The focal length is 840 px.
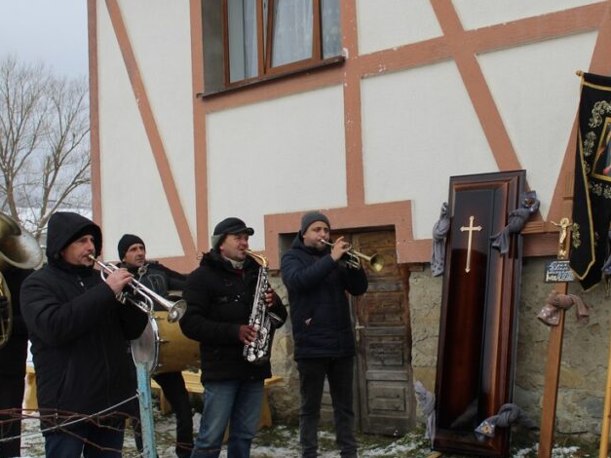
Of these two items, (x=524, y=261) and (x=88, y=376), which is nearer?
(x=88, y=376)

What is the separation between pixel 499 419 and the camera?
5.22 meters

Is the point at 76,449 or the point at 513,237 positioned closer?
the point at 76,449

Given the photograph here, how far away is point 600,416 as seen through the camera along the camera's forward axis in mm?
5113

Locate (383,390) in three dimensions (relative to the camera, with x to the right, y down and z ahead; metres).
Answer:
(0.60, 1.23, 6.47)

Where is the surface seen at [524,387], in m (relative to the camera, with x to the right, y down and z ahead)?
(1.43, 1.03, 5.48)

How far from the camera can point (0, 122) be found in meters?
28.3

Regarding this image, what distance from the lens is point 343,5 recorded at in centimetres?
647

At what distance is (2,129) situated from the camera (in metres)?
28.3

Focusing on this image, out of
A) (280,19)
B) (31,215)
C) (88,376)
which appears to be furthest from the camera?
(31,215)

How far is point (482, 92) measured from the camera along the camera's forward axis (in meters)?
5.61

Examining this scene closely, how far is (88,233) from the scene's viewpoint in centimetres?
382

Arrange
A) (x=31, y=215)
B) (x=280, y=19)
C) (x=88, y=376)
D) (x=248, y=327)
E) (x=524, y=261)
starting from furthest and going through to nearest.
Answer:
(x=31, y=215), (x=280, y=19), (x=524, y=261), (x=248, y=327), (x=88, y=376)

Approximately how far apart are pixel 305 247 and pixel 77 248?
182 cm

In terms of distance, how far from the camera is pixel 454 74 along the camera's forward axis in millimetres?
5773

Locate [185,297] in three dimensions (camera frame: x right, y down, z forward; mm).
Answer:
(-658, 377, 4682)

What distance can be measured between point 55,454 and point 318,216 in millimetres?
2200

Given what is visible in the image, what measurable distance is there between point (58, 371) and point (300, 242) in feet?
6.66

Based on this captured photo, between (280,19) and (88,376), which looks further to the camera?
(280,19)

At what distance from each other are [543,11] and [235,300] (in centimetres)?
269

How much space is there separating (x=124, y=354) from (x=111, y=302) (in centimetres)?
41

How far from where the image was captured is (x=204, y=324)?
15.1 feet

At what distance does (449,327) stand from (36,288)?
2.89 metres
